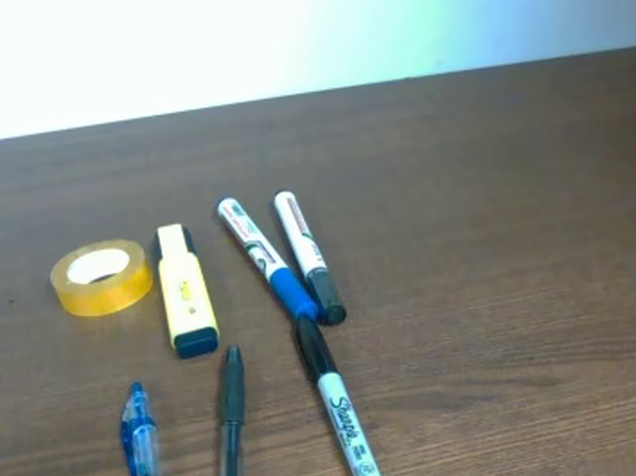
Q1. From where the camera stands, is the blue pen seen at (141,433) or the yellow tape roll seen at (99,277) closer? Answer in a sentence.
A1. Comparing the blue pen seen at (141,433) and the yellow tape roll seen at (99,277), the smaller distance from the camera belongs to the blue pen.

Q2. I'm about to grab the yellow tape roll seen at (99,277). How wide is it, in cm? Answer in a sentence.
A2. The physical width of the yellow tape roll seen at (99,277) comes out to 5.2 centimeters.

